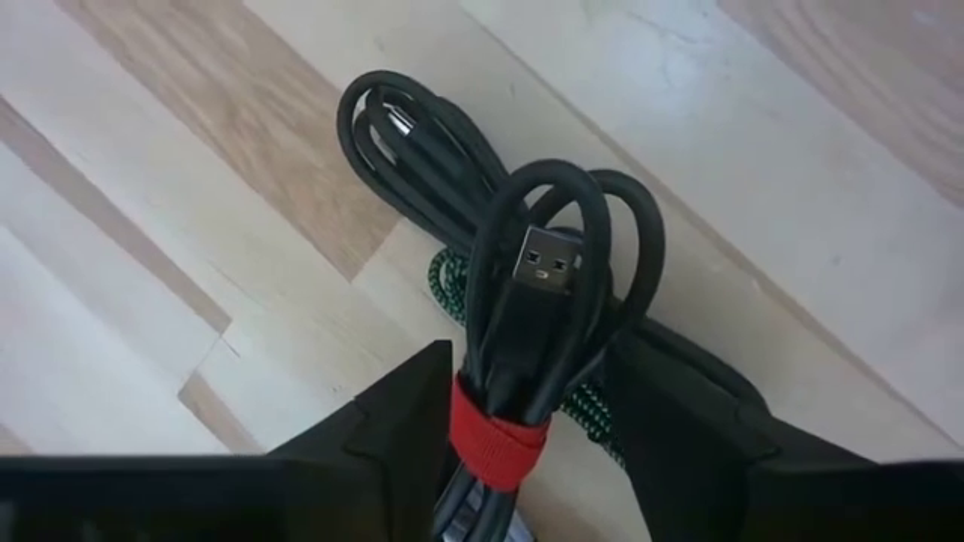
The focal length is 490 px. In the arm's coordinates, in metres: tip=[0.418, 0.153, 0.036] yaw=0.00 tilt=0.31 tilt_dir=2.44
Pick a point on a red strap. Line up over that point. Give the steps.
Red strap: pixel (497, 444)
Going straight down, the gripper lands at: (531, 358)
Offset right in the image ≈ -0.007 m
Offset up in the image ≈ -0.022 m
Image right, in the arm's axes = (cos(yaw), sin(yaw)) = (cos(0.00), sin(0.00)) = (1.000, 0.000)
Image up, in the arm's axes = (-sin(yaw), cos(yaw)) = (0.000, 1.000)
Move = offset right × image right + offset up × image up = -0.007 × (1.000, 0.000) + (-0.022) × (0.000, 1.000) = (-0.007, -0.022) m
New position = tip + move = (0.418, 0.153) + (-0.007, -0.022) = (0.411, 0.131) m
Length of the move = √((-0.007)² + (-0.022)²) = 0.023 m
Already lined up (within 0.02 m)? 0.023 ≥ 0.02, so no
